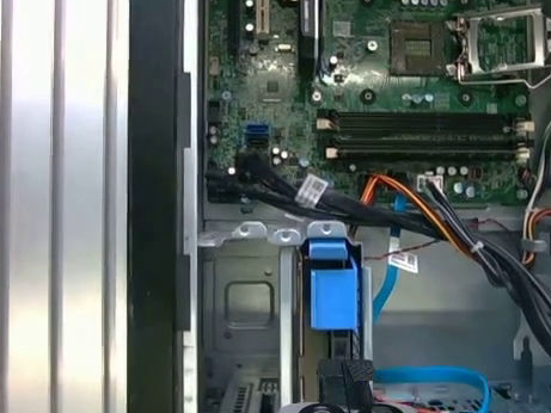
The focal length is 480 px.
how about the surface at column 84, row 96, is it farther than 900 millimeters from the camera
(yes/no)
no

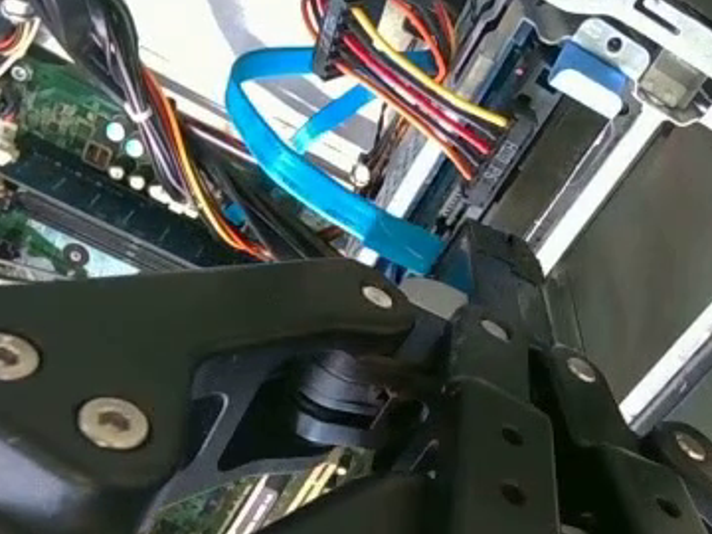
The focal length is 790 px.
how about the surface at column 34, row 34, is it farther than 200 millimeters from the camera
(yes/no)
yes

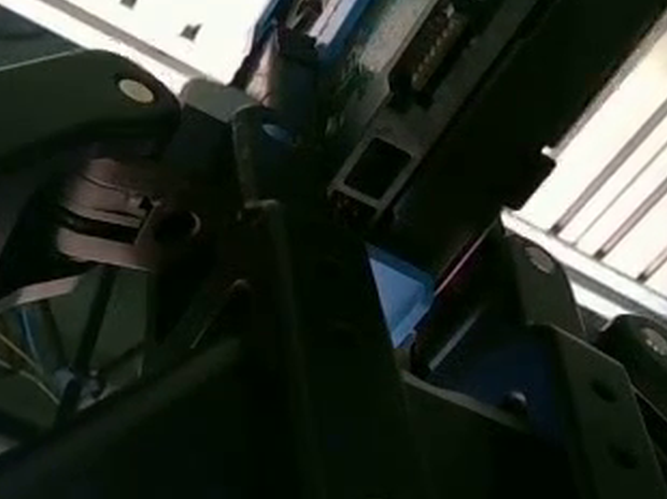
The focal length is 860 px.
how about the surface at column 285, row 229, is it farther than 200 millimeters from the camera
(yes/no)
no

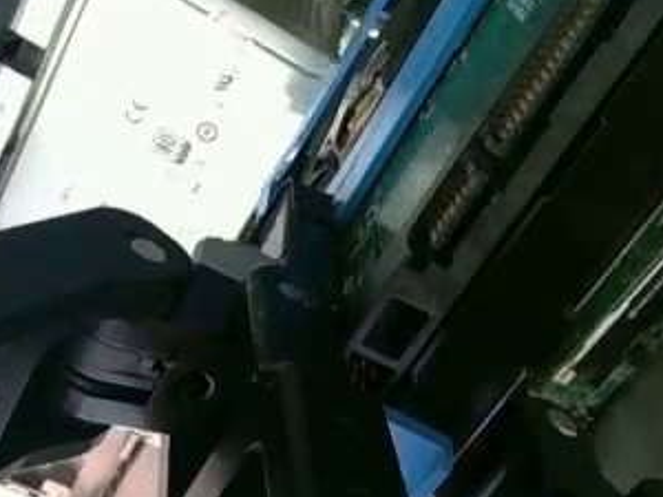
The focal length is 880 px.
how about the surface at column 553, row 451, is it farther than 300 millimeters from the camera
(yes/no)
no

